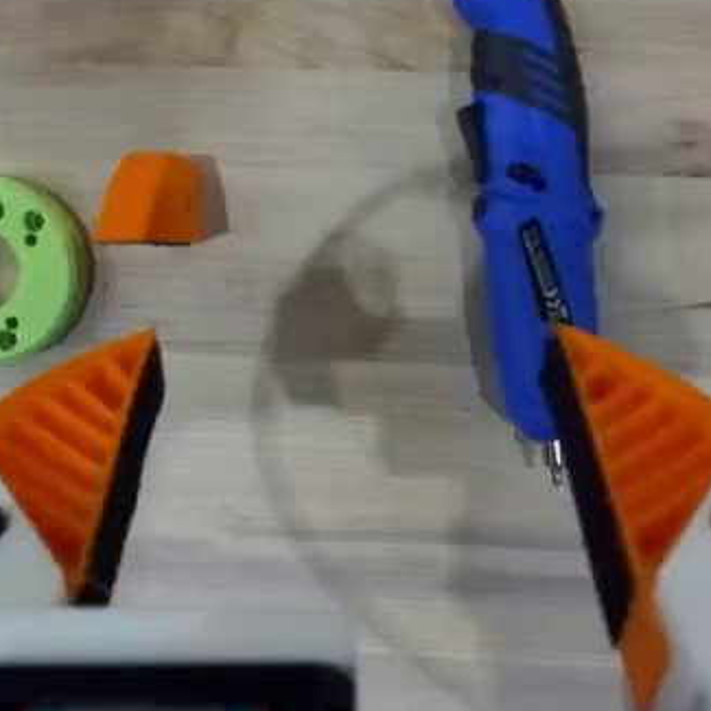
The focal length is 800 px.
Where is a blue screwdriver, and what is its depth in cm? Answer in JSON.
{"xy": [537, 215], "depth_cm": 33.4}
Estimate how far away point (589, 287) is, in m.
0.341
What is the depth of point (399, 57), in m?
0.373
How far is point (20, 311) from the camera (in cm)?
37.3
